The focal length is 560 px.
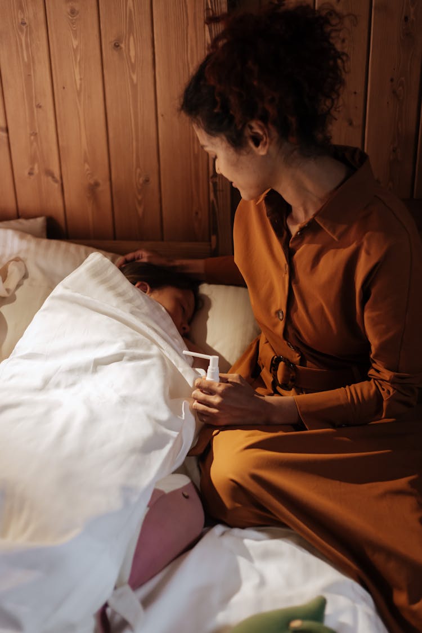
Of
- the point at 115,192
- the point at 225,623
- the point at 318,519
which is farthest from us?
the point at 115,192

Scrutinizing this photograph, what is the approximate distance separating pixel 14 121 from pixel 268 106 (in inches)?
42.7

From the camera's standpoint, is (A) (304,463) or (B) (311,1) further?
(B) (311,1)

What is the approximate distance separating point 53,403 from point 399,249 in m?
0.69

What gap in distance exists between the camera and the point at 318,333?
115 centimetres

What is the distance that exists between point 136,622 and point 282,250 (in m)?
0.73

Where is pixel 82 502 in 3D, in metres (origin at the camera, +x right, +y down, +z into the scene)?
(-0.19, 0.28, 0.83)

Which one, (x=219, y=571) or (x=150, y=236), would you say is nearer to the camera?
(x=219, y=571)

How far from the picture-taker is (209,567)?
0.91 metres

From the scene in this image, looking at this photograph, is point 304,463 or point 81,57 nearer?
point 304,463

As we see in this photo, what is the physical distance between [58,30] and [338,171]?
1.01 meters

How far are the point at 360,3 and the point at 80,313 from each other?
3.46 feet

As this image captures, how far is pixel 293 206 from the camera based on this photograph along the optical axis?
1.15m

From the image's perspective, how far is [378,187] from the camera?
1087 millimetres

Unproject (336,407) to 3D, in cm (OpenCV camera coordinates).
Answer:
(25, 18, 109)

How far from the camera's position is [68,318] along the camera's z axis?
1.24 meters

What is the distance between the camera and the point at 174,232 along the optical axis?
5.71ft

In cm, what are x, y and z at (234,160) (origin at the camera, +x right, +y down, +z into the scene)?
(5, -30, 105)

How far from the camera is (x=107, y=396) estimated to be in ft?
3.44

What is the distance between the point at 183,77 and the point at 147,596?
51.9 inches

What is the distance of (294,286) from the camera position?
1.15 metres

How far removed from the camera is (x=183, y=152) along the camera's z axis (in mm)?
1650

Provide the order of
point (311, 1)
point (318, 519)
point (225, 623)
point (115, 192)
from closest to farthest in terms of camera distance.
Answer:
point (225, 623) < point (318, 519) < point (311, 1) < point (115, 192)
